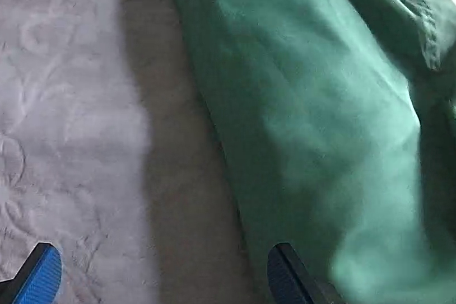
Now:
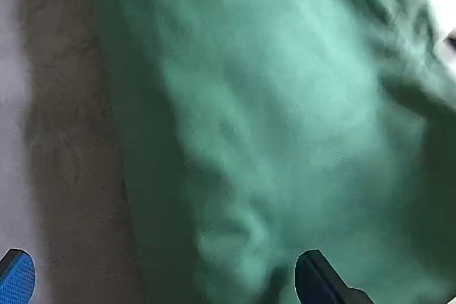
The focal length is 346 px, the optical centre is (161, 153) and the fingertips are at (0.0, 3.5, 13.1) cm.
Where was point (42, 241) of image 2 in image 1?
[175, 267]
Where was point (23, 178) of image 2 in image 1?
[157, 215]
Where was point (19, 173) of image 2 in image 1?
[154, 211]
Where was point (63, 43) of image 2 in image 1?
[174, 97]
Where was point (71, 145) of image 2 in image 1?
[194, 187]
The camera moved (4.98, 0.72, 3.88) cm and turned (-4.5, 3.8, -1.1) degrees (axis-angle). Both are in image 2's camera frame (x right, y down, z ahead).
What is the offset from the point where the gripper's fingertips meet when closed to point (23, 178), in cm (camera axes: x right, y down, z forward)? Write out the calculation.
Match in image 1: (157, 215)
Lens distortion: small
Corrected for the turn = (157, 215) rotated by (4.5, -3.8, 1.1) degrees = (133, 187)
Disparity in x = 133 - 23 = 110 px
Pixels from centre = 133 - 161 = -28 px
Depth = (focal length * move right - pixels from centre * move ahead) / disparity = (346 * 4.98 - (-28) * 3.88) / 110 = (1723.08 - (-108.64)) / 110 = 1831.72 / 110 = 16.7 cm
Right of the camera: about -7.0 cm
Down from the camera: about 1.3 cm
From the fingertips = (right, down, depth) - fingertips = (-7.0, 1.3, 16.7) - (0.0, 3.5, 13.1) = (-7.0, -2.2, 3.6) cm
Between the fingers? no
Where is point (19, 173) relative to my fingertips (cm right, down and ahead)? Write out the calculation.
Match in image 1: (154, 211)
Lens distortion: too large to triangulate
Depth by eye: about 16.0 cm
Right of the camera: about -7.0 cm
Down from the camera: about 1.0 cm
From the fingertips = (right, down, depth) - fingertips = (-7.0, 1.0, 16.0) - (0.0, 3.5, 13.1) = (-7.0, -2.5, 2.9) cm
Between the fingers? no
